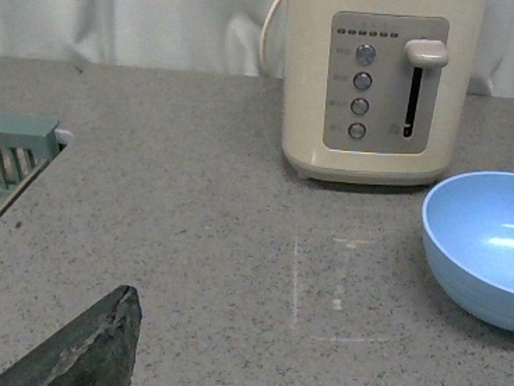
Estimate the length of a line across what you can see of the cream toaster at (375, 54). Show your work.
Physical size ≈ 14.4 cm
Edges: (286, 48), (471, 61)
Apparent size = √((471 - 286)² + (61 - 48)²) = 185 px
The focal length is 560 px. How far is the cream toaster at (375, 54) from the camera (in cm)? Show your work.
Depth = focal length × physical size / apparent size = 560 × 14.4 / 185 = 43.6 cm
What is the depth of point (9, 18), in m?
0.69
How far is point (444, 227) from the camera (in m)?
0.41
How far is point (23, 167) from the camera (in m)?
0.58
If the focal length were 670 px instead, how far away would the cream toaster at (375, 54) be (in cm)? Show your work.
Depth = focal length × physical size / apparent size = 670 × 14.4 / 185 = 52.2 cm
